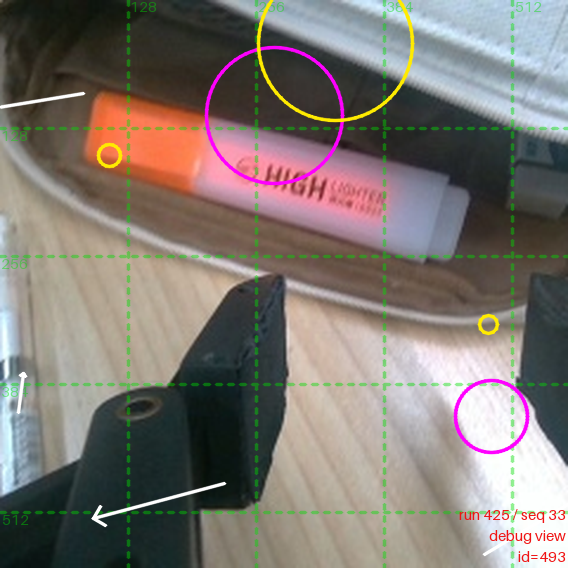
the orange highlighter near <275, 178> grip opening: 24 mm
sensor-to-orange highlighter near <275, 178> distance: 150 mm
